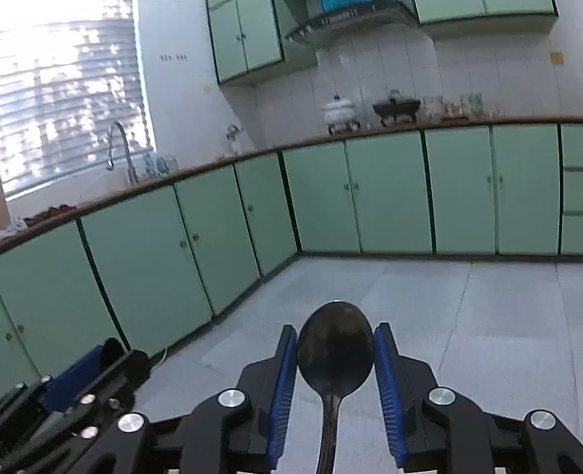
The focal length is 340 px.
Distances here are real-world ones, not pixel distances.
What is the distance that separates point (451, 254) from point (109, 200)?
1.777 metres

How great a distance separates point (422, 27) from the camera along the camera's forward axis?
1.535m

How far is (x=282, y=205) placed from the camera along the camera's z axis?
2.241m

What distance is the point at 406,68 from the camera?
203.7 cm

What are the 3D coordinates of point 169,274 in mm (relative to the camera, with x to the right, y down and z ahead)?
(-570, 171, 1504)

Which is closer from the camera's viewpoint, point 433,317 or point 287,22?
point 433,317

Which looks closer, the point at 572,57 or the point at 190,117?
the point at 572,57

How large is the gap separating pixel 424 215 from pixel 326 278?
677 mm

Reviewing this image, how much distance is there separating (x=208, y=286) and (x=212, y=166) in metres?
0.623

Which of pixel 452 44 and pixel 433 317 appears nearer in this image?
pixel 433 317

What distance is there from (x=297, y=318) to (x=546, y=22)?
2.137m

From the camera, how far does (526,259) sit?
1523 mm

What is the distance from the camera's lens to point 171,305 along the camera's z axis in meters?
1.506

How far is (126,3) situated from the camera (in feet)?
5.537

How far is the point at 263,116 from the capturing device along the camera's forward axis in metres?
2.839

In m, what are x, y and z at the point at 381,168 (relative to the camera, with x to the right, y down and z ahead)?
(0.505, -0.390, 1.850)

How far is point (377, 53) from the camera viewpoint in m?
2.110

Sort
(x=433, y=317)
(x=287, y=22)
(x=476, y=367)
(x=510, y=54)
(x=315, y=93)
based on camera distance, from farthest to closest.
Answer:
(x=315, y=93)
(x=287, y=22)
(x=510, y=54)
(x=433, y=317)
(x=476, y=367)

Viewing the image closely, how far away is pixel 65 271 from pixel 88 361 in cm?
123.3

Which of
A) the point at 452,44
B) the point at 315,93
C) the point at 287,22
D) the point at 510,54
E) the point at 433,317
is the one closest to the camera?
the point at 433,317

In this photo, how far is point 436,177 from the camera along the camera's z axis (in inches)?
66.11

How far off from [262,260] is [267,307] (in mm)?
362

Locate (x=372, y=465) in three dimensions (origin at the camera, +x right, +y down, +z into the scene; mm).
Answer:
(198, 611, 738)
